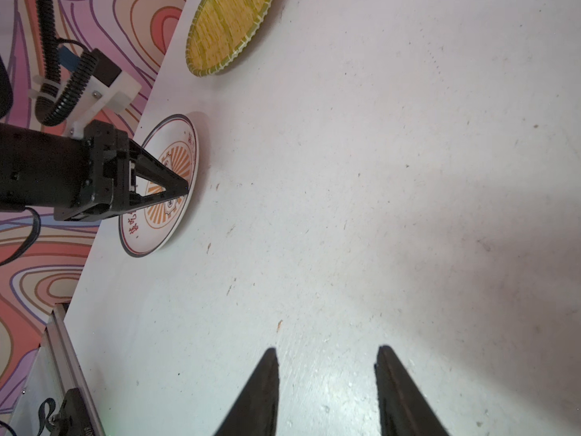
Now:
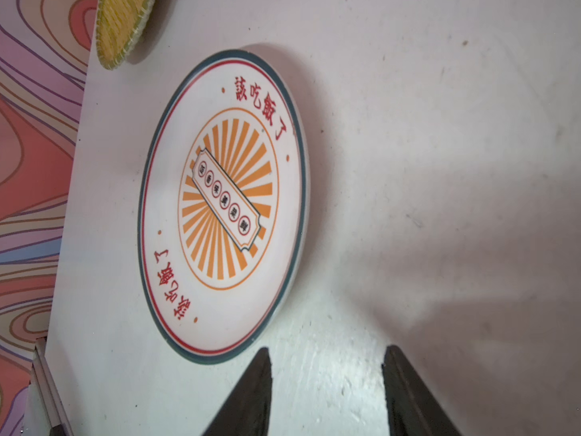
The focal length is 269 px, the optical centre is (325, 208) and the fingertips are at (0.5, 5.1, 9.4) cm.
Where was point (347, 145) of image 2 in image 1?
[429, 180]
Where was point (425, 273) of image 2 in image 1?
[489, 285]
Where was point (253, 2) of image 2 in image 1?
[352, 54]
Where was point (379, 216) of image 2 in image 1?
[454, 238]
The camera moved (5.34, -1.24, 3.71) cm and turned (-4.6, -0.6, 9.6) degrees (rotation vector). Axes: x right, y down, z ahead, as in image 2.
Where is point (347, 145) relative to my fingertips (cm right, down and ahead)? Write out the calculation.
In image 1: (429, 180)
Lens distortion: small
Without the rotation = (429, 180) rotated by (4.6, 0.6, -9.6) degrees = (426, 140)
Disparity in x = 426 - 347 = 79 px
Pixels from centre = 426 - 325 = 101 px
Depth = (focal length × move right - pixels from centre × move ahead) / disparity = (269 × 5.34 - 101 × 3.71) / 79 = (1436.46 - 374.71) / 79 = 1061.75 / 79 = 13.4 cm
Right of the camera = (x - centre x) × depth / focal length = (347 - 325) × 13.4 / 269 = 1.1 cm
Down from the camera = (y - centre y) × depth / focal length = (145 - 208) × 13.4 / 269 = -3.1 cm
Offset = (right, down, depth) - fingertips = (1.1, -3.1, 13.4) - (0.5, 5.1, 9.4) = (0.6, -8.2, 4.0) cm
Between the fingers? no
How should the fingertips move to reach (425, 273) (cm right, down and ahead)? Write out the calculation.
In image 1: (489, 285)
Lens distortion: small
Without the rotation = (489, 285) rotated by (4.6, 0.6, -9.6) degrees = (499, 234)
Disparity in x = 499 - 425 = 74 px
Pixels from centre = 499 - 325 = 174 px
Depth = (focal length × move right - pixels from centre × move ahead) / disparity = (269 × 5.34 - 174 × 3.71) / 74 = (1436.46 - 645.54) / 74 = 790.92 / 74 = 10.7 cm
Right of the camera ≈ 4.0 cm
Down from the camera ≈ 2.4 cm
Offset = (right, down, depth) - fingertips = (4.0, 2.4, 10.7) - (0.5, 5.1, 9.4) = (3.5, -2.7, 1.3) cm
Between the fingers? no
